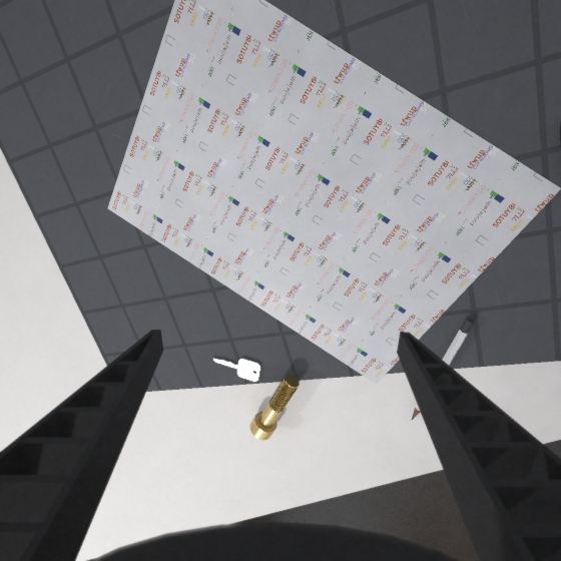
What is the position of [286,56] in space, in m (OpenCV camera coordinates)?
(0.004, -0.157, 0.277)

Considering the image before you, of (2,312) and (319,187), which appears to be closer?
(319,187)

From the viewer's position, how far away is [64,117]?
0.343 meters

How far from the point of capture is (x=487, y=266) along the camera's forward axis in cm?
29.5

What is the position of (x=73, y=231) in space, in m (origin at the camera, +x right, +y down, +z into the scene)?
(-0.204, -0.048, 0.389)

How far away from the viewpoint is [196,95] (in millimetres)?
305

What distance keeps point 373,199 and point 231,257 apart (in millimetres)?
132

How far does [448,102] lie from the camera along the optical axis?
0.262m

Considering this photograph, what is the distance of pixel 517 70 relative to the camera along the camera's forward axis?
245 mm

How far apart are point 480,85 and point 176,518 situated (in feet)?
1.930

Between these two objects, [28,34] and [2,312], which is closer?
[28,34]

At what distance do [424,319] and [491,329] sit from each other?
5.1 centimetres

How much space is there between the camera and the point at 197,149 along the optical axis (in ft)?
1.054

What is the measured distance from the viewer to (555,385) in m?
0.317

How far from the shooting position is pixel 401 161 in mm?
283

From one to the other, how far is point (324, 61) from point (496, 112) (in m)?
0.119

